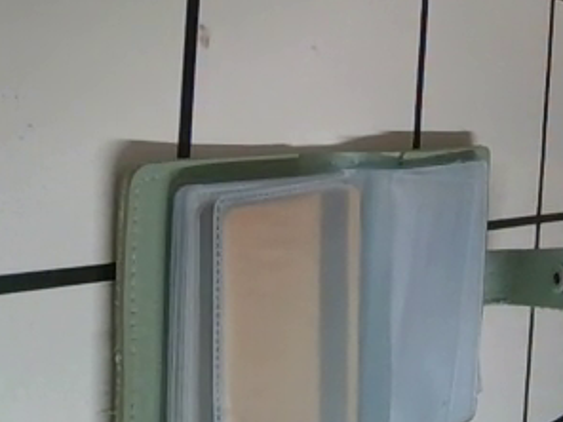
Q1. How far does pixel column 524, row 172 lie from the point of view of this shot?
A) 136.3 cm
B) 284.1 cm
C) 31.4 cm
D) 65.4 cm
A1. C

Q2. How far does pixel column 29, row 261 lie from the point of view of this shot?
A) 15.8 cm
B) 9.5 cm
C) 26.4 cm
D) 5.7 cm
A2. A

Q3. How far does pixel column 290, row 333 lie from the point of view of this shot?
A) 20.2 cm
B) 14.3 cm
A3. A

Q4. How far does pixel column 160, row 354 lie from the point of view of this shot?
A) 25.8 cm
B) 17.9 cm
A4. B

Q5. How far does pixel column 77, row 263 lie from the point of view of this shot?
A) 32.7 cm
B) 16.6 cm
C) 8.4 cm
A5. B

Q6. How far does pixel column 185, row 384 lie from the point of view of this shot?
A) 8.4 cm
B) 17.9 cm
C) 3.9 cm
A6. B

